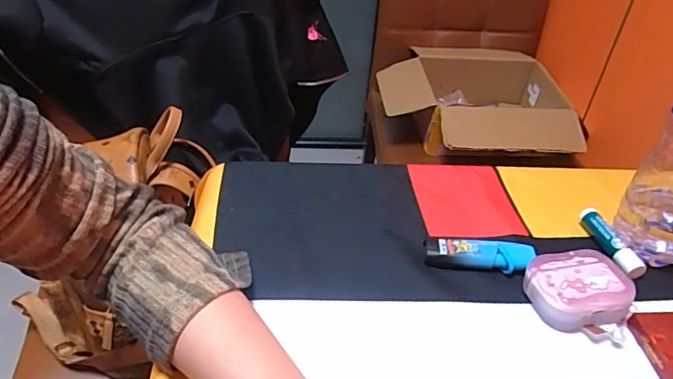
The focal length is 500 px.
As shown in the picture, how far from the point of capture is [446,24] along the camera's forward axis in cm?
123.9

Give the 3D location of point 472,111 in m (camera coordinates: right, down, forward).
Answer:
(0.269, -0.155, 0.991)

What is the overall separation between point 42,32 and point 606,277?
72.2 centimetres

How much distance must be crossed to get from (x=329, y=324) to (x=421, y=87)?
0.74m

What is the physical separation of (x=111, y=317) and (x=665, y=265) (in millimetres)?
533

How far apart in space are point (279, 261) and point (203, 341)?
0.12 m

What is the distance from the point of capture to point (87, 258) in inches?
11.78

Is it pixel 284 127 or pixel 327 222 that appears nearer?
pixel 327 222

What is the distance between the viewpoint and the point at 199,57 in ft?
2.61

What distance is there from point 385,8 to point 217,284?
3.700 feet

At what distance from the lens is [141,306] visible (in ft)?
0.95

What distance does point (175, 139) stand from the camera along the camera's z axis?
577mm

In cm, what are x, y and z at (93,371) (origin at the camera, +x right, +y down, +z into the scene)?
(-29.9, 22.4, 61.9)

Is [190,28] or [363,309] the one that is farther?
[190,28]

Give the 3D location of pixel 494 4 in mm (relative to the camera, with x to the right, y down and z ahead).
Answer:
(379, -443, 1205)

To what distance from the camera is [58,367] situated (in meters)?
0.62

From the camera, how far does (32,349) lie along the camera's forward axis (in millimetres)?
628

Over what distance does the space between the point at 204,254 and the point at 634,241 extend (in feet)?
1.08

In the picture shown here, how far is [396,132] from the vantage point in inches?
41.98

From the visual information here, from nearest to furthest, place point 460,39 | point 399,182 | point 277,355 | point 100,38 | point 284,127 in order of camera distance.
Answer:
point 277,355, point 399,182, point 100,38, point 284,127, point 460,39

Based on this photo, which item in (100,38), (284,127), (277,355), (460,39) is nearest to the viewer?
(277,355)

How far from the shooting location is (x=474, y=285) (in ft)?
1.21

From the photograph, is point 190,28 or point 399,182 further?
point 190,28
